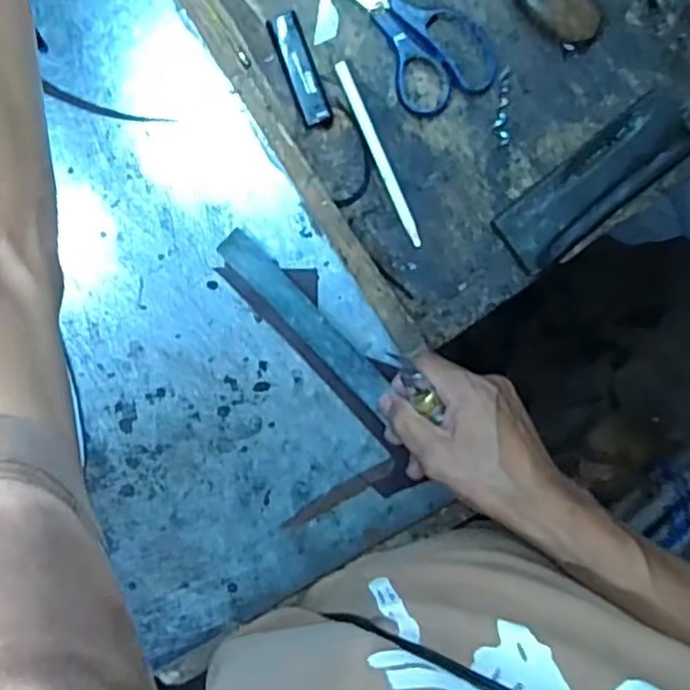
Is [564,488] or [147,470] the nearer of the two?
[564,488]

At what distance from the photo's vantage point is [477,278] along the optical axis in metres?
0.537

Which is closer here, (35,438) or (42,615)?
(42,615)

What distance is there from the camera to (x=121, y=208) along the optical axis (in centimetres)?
47.0

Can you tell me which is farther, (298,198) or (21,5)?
(298,198)

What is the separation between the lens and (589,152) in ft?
1.697

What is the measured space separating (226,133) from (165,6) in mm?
96

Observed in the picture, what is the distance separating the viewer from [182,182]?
470mm

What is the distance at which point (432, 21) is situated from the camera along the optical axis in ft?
1.592

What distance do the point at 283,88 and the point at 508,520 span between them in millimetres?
325

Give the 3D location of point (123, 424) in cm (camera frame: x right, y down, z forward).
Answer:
(-16.8, 5.7, 50.4)

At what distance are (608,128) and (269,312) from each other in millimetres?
280

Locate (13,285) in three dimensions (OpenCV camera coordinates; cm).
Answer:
(-13.5, -2.5, 26.3)

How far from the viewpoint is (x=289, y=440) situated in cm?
51.7

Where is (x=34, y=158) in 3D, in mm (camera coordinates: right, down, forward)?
(-146, -88, 299)

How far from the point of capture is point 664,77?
516 mm

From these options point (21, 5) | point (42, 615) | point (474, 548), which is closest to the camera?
point (42, 615)

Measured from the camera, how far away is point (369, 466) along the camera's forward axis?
0.521 metres

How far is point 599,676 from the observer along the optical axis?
1.097ft

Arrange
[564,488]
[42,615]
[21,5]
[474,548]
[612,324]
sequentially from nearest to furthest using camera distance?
[42,615] → [21,5] → [564,488] → [474,548] → [612,324]

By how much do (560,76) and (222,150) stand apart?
0.253 m

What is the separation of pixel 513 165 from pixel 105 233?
303mm

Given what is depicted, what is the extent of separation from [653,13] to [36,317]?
48.2 cm
